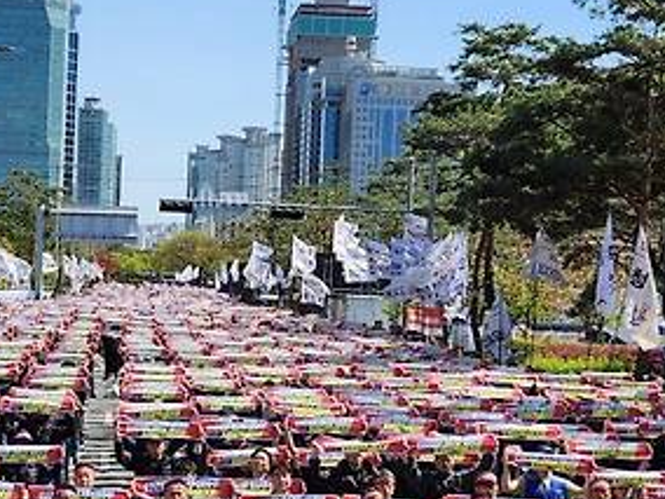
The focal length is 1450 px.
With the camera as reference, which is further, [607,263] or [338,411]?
[607,263]

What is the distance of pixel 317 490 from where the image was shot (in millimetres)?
16043

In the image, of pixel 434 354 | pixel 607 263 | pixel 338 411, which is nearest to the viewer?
pixel 338 411

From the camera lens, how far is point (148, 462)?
17289mm

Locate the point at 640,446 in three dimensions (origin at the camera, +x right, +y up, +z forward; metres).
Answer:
(4.02, -2.58, 19.45)

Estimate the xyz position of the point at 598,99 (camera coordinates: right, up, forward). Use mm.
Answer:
(6828, 3869, 38169)

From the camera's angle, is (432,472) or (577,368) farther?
(577,368)

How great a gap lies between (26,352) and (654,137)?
17.3 meters

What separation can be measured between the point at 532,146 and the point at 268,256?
40.2 m

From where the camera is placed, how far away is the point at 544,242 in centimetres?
3876

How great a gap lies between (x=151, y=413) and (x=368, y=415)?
3.25 meters

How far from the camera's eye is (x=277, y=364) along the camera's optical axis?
3112cm

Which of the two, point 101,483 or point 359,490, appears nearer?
point 359,490

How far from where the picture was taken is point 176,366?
27433mm

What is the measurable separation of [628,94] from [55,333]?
55.1ft

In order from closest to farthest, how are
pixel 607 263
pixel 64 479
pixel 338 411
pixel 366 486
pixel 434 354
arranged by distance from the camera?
pixel 366 486
pixel 64 479
pixel 338 411
pixel 607 263
pixel 434 354

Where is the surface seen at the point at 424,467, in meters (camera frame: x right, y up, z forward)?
(1.04, -2.46, 16.56)

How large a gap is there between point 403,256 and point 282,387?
22.4m

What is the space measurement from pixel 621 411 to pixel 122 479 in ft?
27.1

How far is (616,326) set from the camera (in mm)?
30239

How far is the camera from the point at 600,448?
19110mm

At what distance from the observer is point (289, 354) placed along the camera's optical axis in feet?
110

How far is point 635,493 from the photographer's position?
15.5 meters
